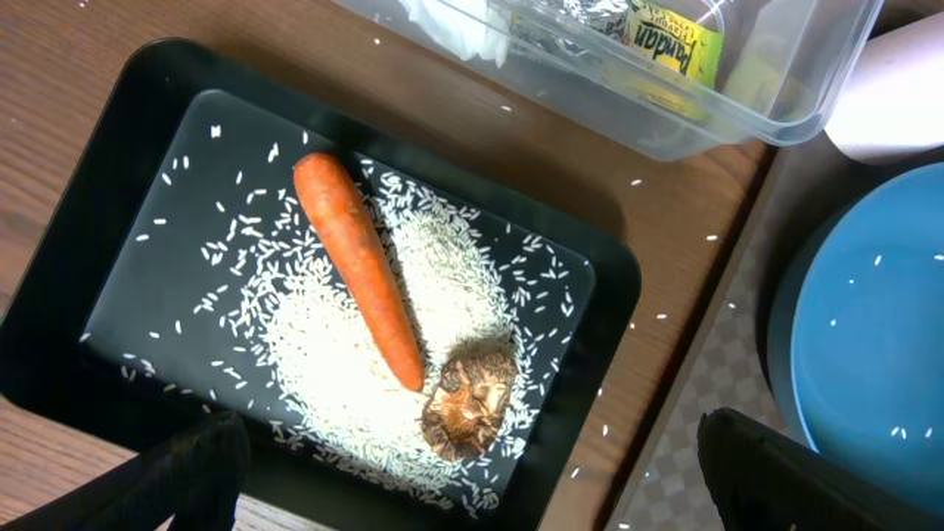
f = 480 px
With the black tray located at 109,273 as the reference, is the carrot to its left or right in the image? Answer in JSON.
Answer:
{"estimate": "right"}
Does the carrot have a width smaller than 12 mm? Answer in JSON.
Answer:
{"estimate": false}
